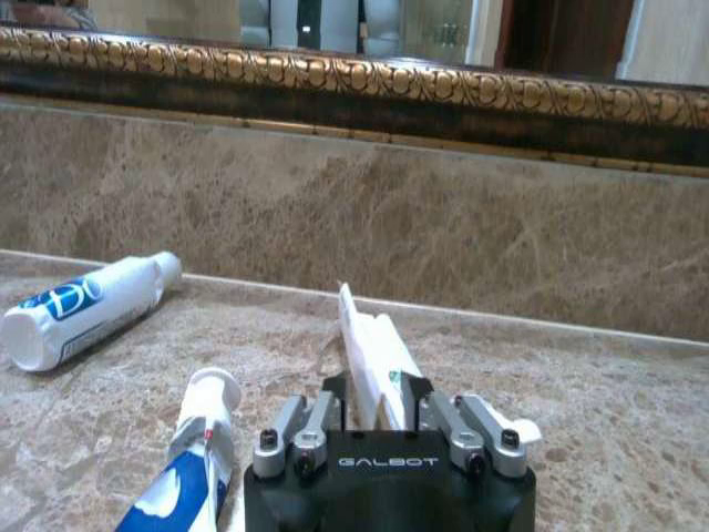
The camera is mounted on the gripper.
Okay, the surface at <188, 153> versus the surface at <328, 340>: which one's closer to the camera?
surface at <328, 340>
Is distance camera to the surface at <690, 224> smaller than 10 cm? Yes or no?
no
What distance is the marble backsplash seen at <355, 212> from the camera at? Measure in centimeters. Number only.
36.7
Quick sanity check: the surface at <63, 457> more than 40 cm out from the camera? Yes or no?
no
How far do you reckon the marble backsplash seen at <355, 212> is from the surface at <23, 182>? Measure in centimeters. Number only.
36.3
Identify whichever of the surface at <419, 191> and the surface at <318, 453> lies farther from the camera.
surface at <419, 191>
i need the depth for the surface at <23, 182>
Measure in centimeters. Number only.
39.0
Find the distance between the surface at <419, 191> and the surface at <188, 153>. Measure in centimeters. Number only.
23.7
